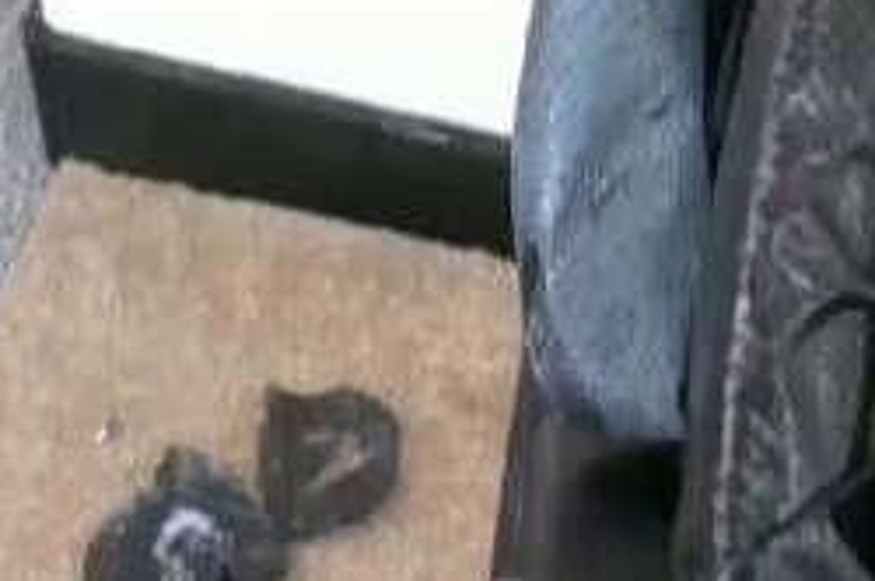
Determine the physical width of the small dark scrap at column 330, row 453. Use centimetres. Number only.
5.8
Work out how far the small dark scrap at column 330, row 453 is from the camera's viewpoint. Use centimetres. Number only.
49.0
